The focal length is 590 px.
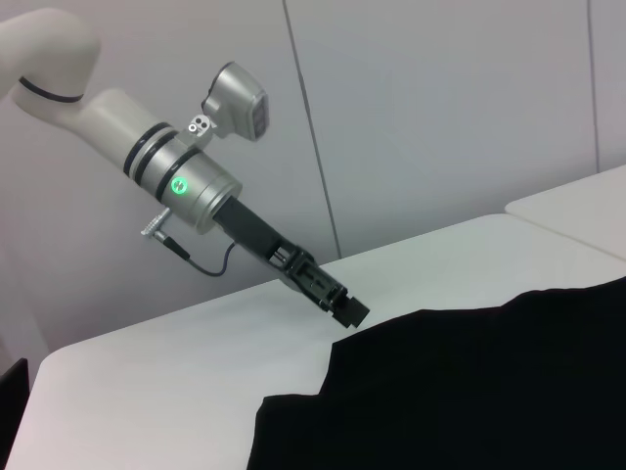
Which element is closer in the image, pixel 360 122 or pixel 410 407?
pixel 410 407

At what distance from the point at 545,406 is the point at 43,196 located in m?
0.617

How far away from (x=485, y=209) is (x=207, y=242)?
1.299 feet

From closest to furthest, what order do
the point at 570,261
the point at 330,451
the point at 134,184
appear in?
the point at 330,451
the point at 570,261
the point at 134,184

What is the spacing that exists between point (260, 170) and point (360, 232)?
0.166 m

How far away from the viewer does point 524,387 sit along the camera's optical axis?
0.425m

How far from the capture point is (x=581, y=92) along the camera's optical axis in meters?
0.821

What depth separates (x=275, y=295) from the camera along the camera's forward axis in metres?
0.697

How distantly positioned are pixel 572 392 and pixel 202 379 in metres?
0.318

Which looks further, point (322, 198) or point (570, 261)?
point (322, 198)

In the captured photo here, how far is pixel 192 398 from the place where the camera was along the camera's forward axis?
52.8cm

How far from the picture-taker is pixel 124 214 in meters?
0.764

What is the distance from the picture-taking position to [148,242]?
2.564ft

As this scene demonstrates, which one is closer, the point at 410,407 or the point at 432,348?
the point at 410,407

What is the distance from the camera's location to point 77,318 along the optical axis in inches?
31.37

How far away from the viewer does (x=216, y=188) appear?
0.471 metres

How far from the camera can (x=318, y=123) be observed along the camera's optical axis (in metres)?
0.770

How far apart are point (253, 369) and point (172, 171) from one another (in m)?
0.199

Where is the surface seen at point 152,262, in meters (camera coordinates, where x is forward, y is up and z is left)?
(0.792, -0.035, 0.222)

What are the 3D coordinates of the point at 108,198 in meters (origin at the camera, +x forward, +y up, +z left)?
(0.754, 0.049, 0.266)

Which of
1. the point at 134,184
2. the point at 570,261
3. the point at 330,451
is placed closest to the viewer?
the point at 330,451

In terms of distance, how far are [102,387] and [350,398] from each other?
0.267 m

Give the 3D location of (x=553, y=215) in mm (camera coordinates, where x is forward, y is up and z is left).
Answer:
(728, 25, -286)
